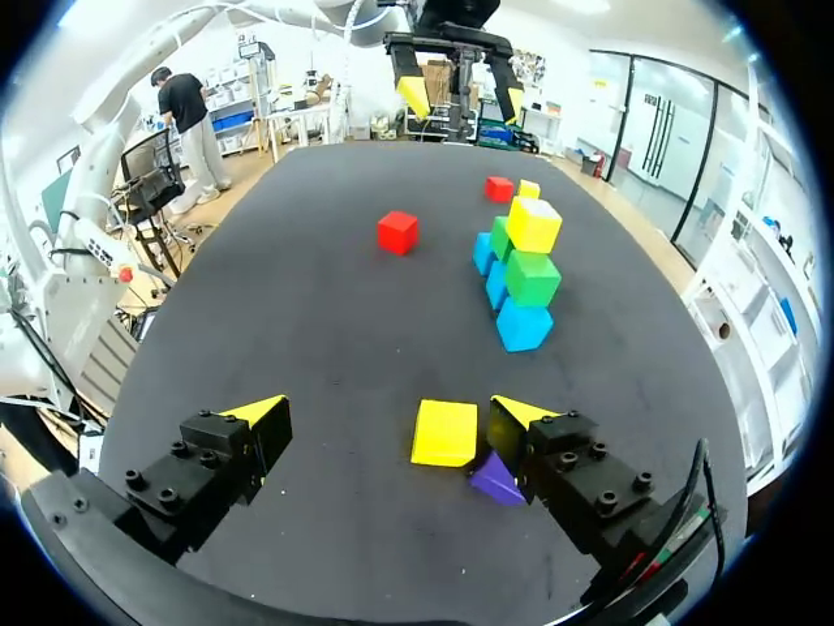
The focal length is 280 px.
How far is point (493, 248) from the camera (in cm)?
23.0
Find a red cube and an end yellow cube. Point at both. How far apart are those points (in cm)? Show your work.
Red cube: at (398, 228), depth ≈ 25.1 cm
End yellow cube: at (528, 189), depth ≈ 35.8 cm
Gap in the image plane ≈ 22.1 cm
Depth gap = 35.8 - 25.1 = 10.7 cm
Straight-line distance = √(gap in the image plane² + depth gap²) = √(22.1² + 10.7²) = 24.6 cm
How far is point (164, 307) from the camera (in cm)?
21.7
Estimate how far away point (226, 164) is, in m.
3.02
